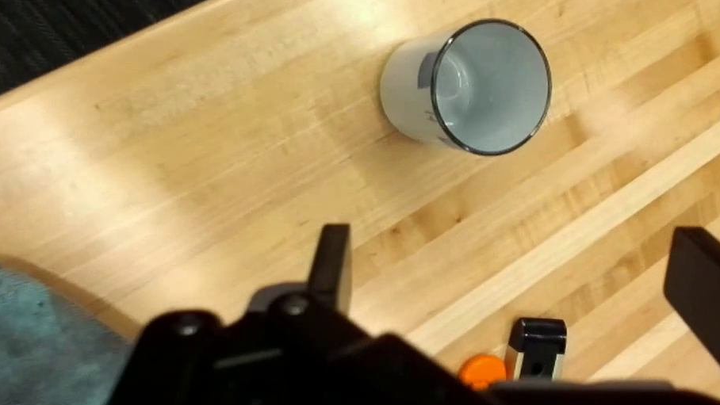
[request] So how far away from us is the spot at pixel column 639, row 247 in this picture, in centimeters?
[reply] Looks like 47.4 cm.
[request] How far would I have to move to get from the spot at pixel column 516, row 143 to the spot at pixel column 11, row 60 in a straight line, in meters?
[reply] Just about 1.183 m.
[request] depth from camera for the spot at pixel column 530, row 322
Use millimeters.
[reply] I'd estimate 437 mm.
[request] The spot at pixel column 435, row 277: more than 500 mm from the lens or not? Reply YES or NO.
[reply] NO
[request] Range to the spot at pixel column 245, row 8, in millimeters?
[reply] It's roughly 356 mm from the lens.
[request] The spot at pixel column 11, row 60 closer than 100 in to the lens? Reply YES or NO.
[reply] YES
